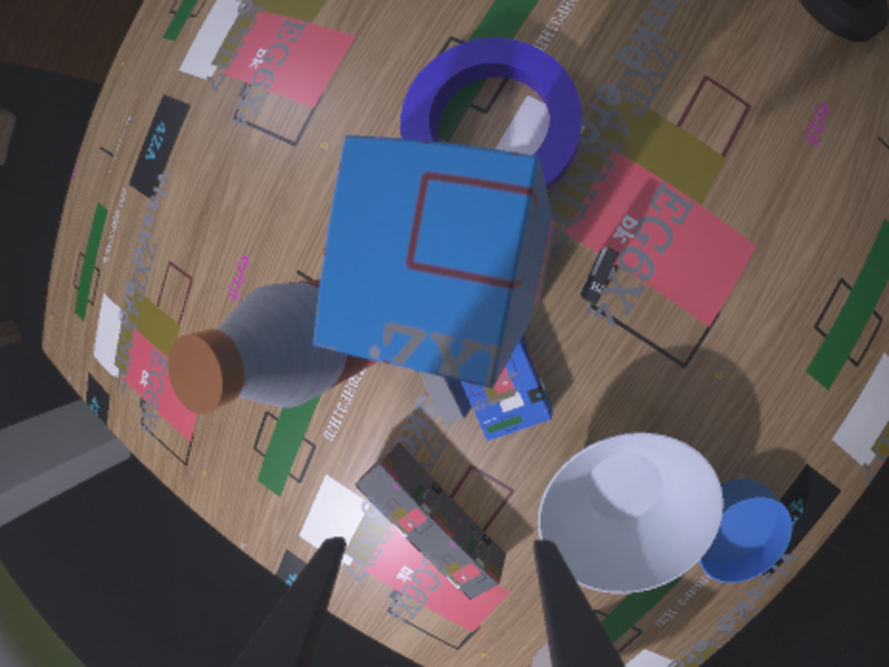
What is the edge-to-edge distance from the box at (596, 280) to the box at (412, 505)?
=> 17 cm
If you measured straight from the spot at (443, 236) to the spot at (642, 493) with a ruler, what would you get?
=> 27 cm
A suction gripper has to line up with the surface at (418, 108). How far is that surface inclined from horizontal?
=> 1 degree
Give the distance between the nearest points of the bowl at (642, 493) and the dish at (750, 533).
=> 1 cm
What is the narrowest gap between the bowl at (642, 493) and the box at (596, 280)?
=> 8 cm
